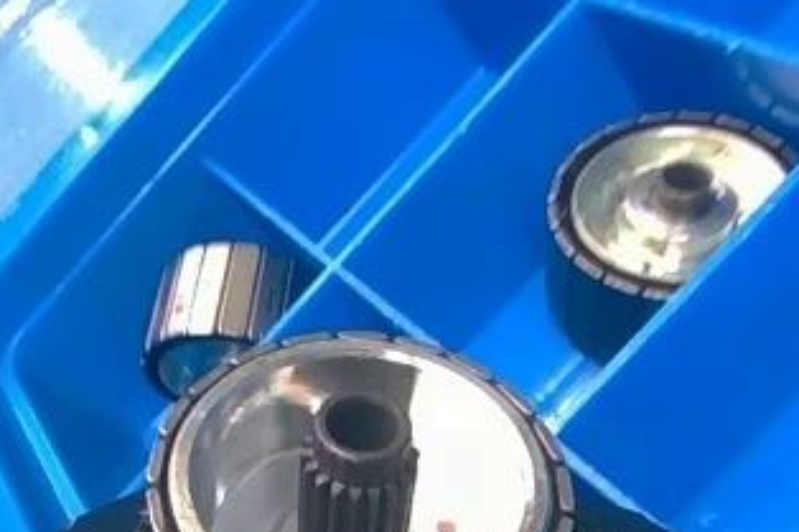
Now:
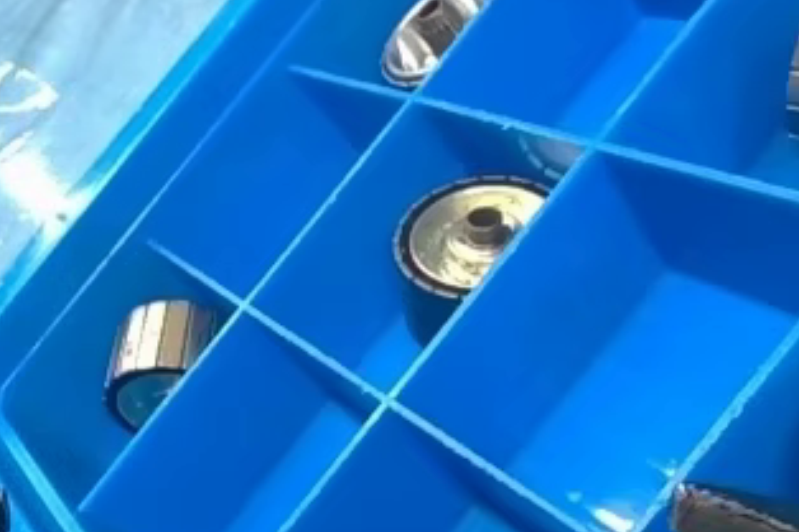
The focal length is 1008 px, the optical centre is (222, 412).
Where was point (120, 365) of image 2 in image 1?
[167, 324]
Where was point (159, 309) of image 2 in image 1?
[219, 253]
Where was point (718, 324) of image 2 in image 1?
out of view
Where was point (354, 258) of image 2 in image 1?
[481, 208]
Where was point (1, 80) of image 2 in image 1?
out of view
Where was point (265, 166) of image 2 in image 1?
[362, 71]
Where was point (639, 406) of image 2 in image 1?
out of view
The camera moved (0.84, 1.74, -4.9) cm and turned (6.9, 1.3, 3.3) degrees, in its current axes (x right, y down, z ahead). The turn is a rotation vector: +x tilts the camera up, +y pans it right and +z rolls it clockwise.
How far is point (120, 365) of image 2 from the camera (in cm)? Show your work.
Match in image 1: (167, 324)
Lens distortion: small
With the camera's turn undone = (167, 324) rotated by (-6.9, -1.3, -3.3) degrees = (143, 449)
Parallax in y = 449 − 365 = 84 px
Pixels from centre = 449 − 412 = 37 px
Depth = (focal length × move down − pixels from centre × move ahead) / parallax = (1008 × 1.74 − 37 × (-4.9)) / 84 = (1753.92 − (-181.3)) / 84 = 1935.22 / 84 = 23.0 cm
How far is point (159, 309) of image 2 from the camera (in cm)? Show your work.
Match in image 1: (219, 253)
Lens distortion: small
With the camera's turn undone = (219, 253) rotated by (-6.9, -1.3, -3.3) degrees = (191, 377)
Parallax in y = 377 − 309 = 68 px
Pixels from centre = 377 − 412 = -35 px
Depth = (focal length × move down − pixels from centre × move ahead) / parallax = (1008 × 1.74 − (-35) × (-4.9)) / 68 = (1753.92 − 171.5) / 68 = 1582.42 / 68 = 23.3 cm
